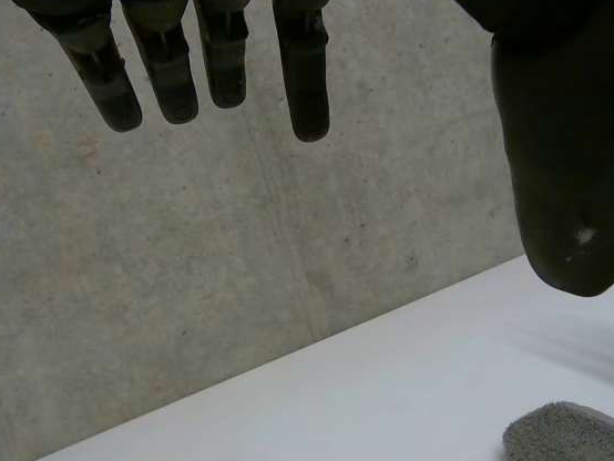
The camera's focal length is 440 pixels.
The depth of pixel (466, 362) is 0.54 meters.
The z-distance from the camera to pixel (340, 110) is 0.75 meters.
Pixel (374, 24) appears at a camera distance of 0.76 meters.
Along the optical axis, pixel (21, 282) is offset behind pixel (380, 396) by 0.09 meters.
